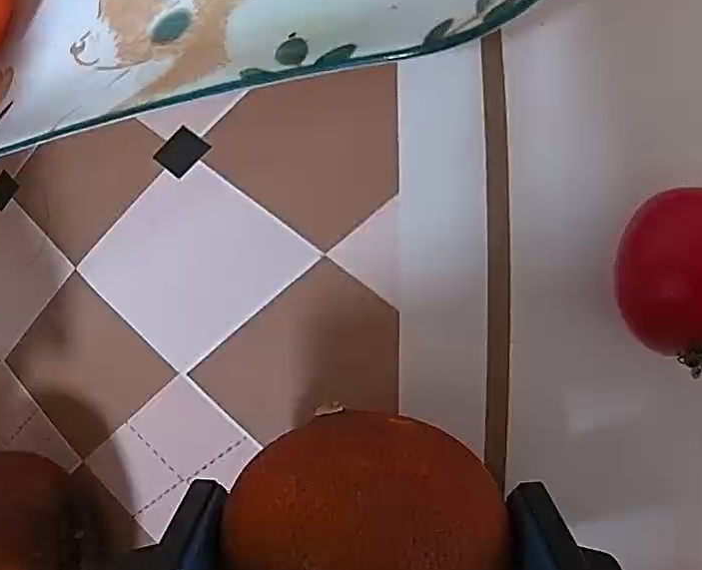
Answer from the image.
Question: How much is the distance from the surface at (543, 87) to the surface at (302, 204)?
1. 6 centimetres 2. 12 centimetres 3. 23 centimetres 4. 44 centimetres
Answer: 1

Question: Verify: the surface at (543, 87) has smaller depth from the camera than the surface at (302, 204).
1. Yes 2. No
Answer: 1

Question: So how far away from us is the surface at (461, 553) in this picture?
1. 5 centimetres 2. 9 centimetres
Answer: 2

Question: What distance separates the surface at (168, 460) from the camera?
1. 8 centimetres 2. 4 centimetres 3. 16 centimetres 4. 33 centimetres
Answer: 3

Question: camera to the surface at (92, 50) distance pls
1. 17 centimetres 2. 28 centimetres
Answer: 1

